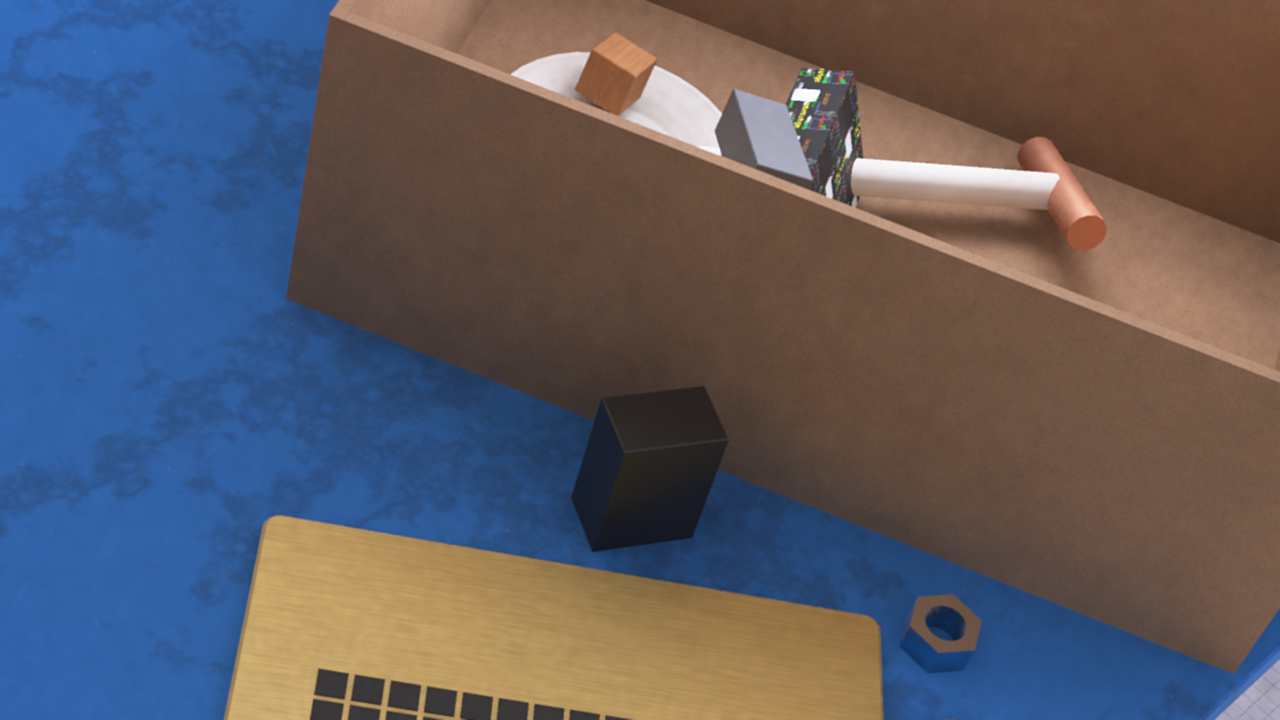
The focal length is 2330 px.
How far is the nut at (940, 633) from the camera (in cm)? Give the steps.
Actual span: about 4.7 cm
Opposite edges: (930, 672), (951, 595)
Span in the image = sqrt((951 - 930)^2 + (672 - 595)^2) = 80 px
Depth = focal length * actual span / span in the image = 2330 * 4.7 / 80 = 136.9 cm
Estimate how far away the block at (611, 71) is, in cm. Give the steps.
Actual span: about 4.2 cm
Opposite edges: (588, 57), (642, 91)
Span in the image = sqrt((642 - 588)^2 + (91 - 57)^2) = 64 px
Depth = focal length * actual span / span in the image = 2330 * 4.2 / 64 = 152.9 cm
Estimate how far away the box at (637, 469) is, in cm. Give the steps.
Actual span: about 8.5 cm
Opposite edges: (577, 477), (720, 460)
Span in the image = sqrt((720 - 577)^2 + (477 - 460)^2) = 144 px
Depth = focal length * actual span / span in the image = 2330 * 8.5 / 144 = 137.5 cm
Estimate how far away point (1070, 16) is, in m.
1.558
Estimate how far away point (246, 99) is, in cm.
150.3
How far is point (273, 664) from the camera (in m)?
1.202
